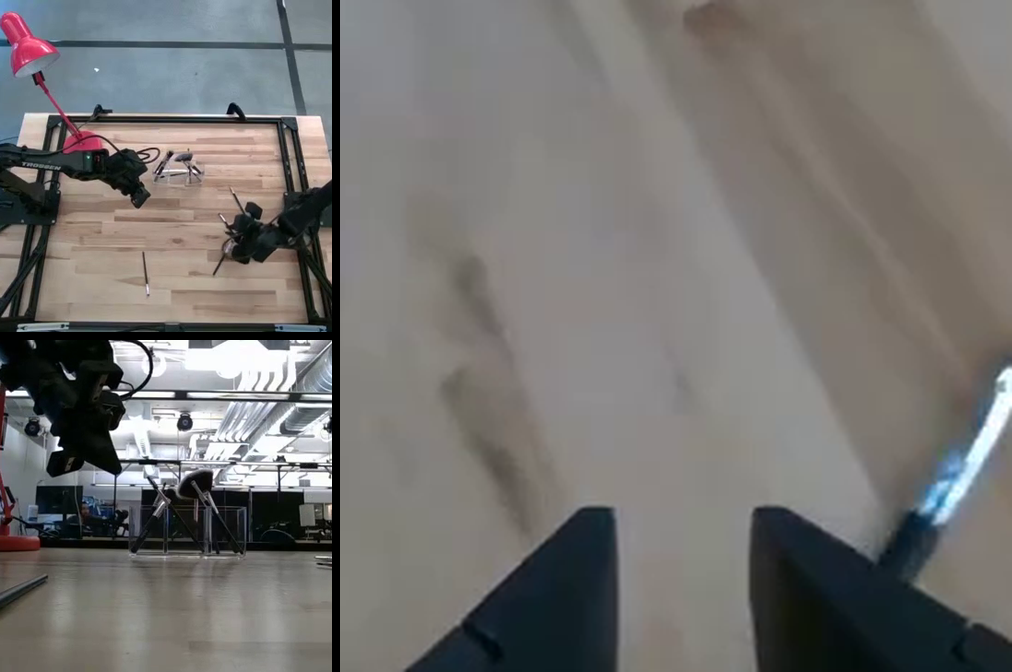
Operator: Work out whether the point at 434,422 or the point at 496,113 is the more distant one.
Robot: The point at 496,113
Operator: Work out whether the point at 540,64 or the point at 522,440 is the more distant one.
Robot: The point at 540,64
Operator: Find the distance between the thin dark silver-tipped brush at 958,474 and the camera. I need it in cm. Round it.
Robot: 15 centimetres
Operator: How far does the camera sit from the point at 952,169? I need it in cm. Round it.
Robot: 18 centimetres
Operator: Camera distance of the point at 413,234? I need it in cm. Round it.
Robot: 17 centimetres
Operator: What is the Euclidean distance between the thin dark silver-tipped brush at 958,474 and the point at 739,232? I need it in cm. Round it.
Robot: 6 centimetres
Operator: Between the point at 952,169 and the point at 522,440, how far is it? I need it in cm. Round it.
Robot: 9 centimetres
Operator: how far apart the point at 413,234 and the point at 540,64
I need it in cm. Round it.
Robot: 4 centimetres
